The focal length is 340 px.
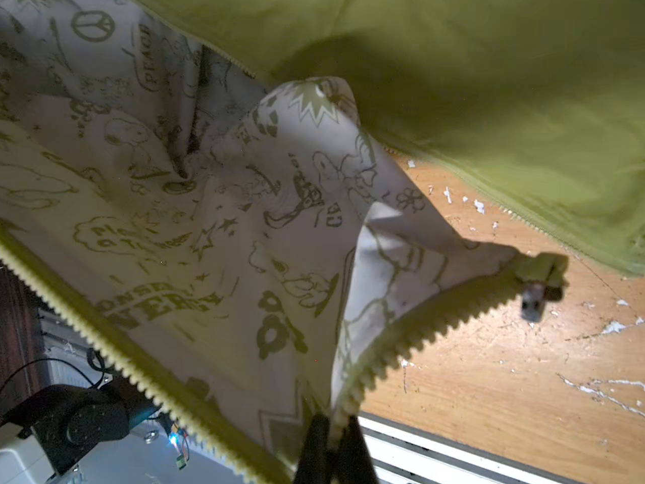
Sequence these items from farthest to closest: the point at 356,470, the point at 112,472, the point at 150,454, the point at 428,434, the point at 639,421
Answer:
the point at 112,472
the point at 150,454
the point at 428,434
the point at 639,421
the point at 356,470

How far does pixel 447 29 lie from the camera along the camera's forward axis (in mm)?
226

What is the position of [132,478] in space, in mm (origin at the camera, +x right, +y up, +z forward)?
(-310, -362, 566)

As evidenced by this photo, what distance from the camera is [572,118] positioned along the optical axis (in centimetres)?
21.1

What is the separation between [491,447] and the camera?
0.939 feet

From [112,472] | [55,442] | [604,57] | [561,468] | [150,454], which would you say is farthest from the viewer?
[112,472]

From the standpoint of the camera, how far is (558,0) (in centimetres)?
19.8

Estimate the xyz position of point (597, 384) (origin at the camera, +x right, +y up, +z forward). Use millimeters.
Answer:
(200, -97, 241)

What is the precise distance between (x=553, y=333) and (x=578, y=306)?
2.5 cm

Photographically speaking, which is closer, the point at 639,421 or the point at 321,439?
the point at 321,439

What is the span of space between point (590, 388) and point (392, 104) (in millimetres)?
246

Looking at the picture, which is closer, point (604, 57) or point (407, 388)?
point (604, 57)

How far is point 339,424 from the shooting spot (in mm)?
84

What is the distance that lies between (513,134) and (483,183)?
0.120 ft

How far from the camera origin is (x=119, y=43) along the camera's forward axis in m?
0.29

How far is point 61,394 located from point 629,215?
0.53 m

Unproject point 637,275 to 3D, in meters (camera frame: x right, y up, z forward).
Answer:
(0.208, -0.021, 0.217)

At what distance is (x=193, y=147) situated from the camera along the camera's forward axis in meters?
0.31

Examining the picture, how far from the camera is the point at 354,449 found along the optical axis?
0.08 m

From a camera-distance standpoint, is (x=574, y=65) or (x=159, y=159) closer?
(x=574, y=65)

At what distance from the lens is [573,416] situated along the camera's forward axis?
0.25 meters

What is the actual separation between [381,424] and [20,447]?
344 millimetres

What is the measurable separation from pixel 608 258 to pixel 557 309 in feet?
0.15
